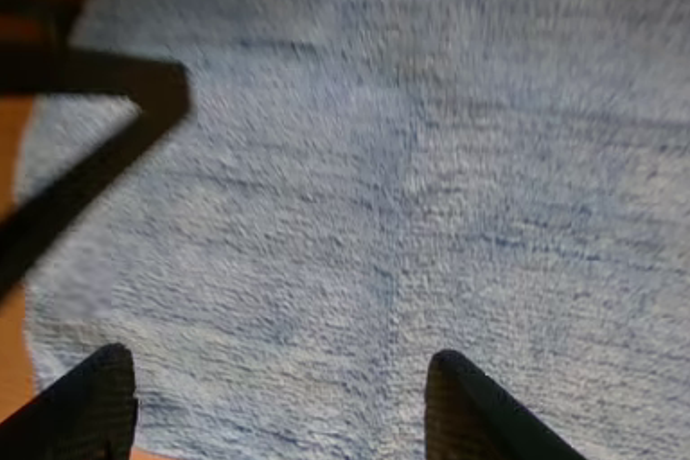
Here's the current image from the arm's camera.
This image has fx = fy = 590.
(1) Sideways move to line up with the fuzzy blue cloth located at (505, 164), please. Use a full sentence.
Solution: With respect to the gripper tips, the lateral displacement of the fuzzy blue cloth located at (505, 164) is 7.2 cm right.
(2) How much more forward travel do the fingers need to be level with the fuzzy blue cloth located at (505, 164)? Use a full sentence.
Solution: The approach depth from the fingertips to the fuzzy blue cloth located at (505, 164) is about 10.1 cm.
